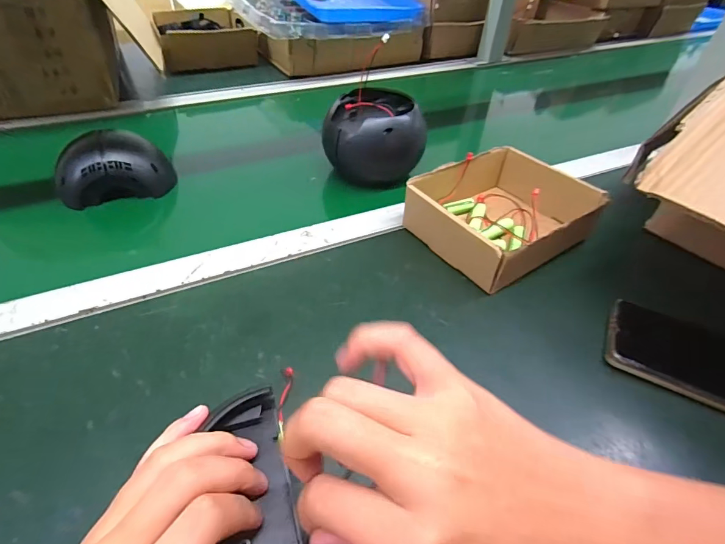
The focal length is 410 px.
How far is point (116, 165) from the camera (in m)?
0.454
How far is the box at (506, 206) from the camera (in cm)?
44.5
